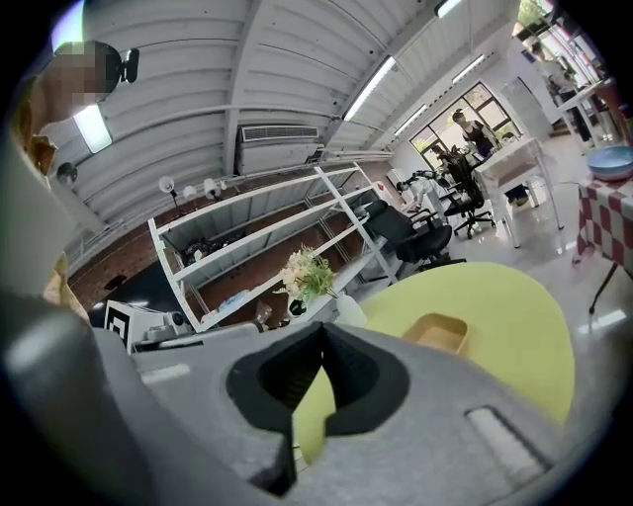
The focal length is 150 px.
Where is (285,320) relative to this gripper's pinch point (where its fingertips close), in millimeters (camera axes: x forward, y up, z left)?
(1267, -635, 329)

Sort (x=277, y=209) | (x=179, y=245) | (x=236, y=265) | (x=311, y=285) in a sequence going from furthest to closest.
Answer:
1. (x=277, y=209)
2. (x=236, y=265)
3. (x=179, y=245)
4. (x=311, y=285)

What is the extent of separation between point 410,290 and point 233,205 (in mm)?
1662

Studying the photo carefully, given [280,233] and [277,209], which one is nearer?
[280,233]

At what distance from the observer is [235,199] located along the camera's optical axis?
4.450ft

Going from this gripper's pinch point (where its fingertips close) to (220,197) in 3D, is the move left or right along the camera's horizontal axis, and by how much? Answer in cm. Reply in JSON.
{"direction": "left", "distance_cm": 106.9}

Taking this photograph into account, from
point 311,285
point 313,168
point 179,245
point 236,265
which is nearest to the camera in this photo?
point 311,285

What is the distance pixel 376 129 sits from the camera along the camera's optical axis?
356.2cm

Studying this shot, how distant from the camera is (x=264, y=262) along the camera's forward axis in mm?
1963

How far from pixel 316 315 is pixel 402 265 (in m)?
1.518

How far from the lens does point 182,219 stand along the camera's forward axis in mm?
1049

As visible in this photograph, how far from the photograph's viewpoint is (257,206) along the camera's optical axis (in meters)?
1.761

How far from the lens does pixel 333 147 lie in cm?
343.1

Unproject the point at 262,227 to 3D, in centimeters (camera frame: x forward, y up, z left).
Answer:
(205.9, 32.4, 81.6)

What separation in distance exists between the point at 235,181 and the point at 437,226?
9.591ft

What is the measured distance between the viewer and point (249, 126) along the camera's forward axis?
166.9 cm

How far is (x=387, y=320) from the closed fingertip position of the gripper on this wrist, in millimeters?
396

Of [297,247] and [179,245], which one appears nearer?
[179,245]

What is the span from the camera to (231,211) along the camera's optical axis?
4.943ft

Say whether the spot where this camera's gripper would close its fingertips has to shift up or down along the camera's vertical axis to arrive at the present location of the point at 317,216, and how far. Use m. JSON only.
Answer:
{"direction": "up", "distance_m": 0.554}

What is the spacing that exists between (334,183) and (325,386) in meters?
2.872

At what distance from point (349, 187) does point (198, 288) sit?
3108 millimetres

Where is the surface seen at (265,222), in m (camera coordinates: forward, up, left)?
(2.101, 0.403, 0.789)

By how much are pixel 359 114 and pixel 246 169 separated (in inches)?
109.93

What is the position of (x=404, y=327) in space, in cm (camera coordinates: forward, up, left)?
(33.4, -19.9, -21.7)

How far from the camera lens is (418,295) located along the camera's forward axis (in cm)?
40.3
